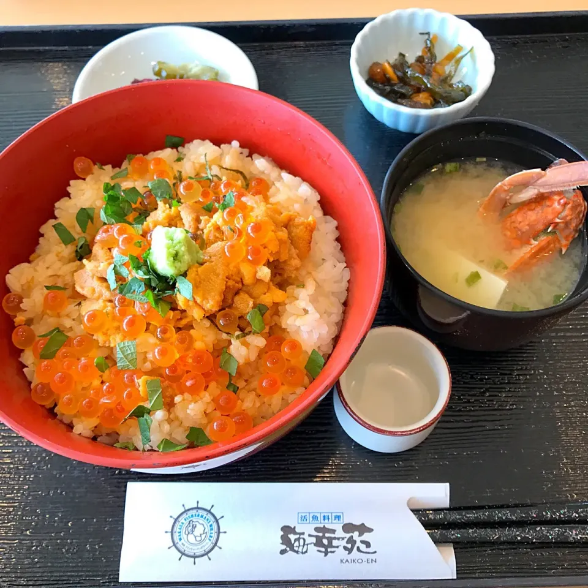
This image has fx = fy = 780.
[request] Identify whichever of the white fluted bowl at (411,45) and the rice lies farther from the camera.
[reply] the white fluted bowl
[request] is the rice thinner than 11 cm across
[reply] no
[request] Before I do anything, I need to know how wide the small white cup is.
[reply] about 5.8 cm
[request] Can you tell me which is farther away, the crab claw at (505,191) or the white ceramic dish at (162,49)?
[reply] the white ceramic dish
